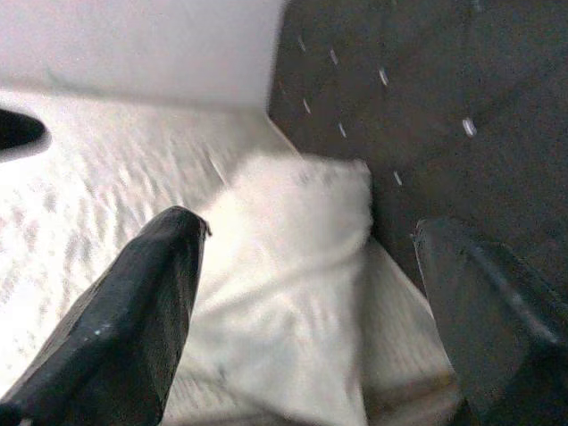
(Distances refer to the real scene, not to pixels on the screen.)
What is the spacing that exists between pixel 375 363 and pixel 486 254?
1.808ft

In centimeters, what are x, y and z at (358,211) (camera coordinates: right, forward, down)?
(13.4, 65.7, -0.3)

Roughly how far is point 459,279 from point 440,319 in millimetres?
17

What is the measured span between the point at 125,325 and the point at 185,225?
3.3 centimetres

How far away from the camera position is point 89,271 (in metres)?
0.599

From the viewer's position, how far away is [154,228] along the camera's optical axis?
0.083 metres

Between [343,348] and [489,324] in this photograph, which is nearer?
[489,324]

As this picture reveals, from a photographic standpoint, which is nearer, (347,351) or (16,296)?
(347,351)

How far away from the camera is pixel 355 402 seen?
420mm

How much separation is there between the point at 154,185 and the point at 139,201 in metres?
0.077

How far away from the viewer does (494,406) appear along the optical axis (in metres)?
0.072

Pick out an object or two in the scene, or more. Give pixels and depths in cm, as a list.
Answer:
- pillow (284, 268): 49.2 cm

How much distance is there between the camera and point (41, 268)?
585 mm

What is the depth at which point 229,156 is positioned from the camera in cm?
108.4

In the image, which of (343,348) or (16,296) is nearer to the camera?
(343,348)

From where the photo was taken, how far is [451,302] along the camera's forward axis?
0.086 metres

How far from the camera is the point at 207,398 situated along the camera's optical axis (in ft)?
1.514

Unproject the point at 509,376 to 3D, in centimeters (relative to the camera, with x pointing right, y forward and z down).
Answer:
(4.1, 6.6, 3.0)
